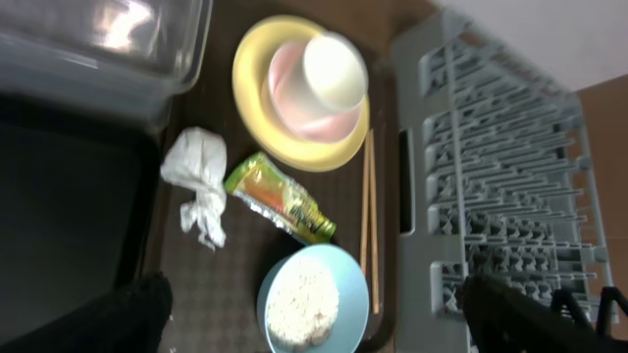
<question>After rotating the photo 90 degrees clockwise, is the white tissue located at (194, 163) higher or lower than the cup located at (326, 81)?</question>
<answer>Higher.</answer>
<question>Seen from the wrist camera, if the gripper carried a box over to the white tissue located at (194, 163), which way would the gripper move, left or right?</question>
<answer>Left.</answer>
